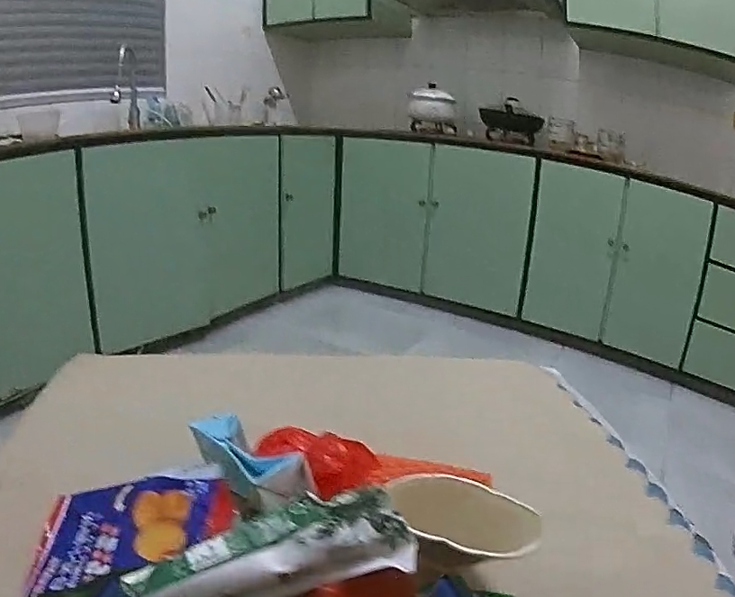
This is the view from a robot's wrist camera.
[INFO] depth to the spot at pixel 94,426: 0.43 meters
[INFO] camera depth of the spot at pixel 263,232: 2.22 meters
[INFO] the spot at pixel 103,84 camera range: 1.97 meters
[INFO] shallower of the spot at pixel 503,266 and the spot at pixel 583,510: the spot at pixel 583,510
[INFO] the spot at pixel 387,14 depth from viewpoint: 2.53 meters
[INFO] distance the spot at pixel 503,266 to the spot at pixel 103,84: 1.81 meters
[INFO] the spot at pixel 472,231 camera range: 2.33 meters
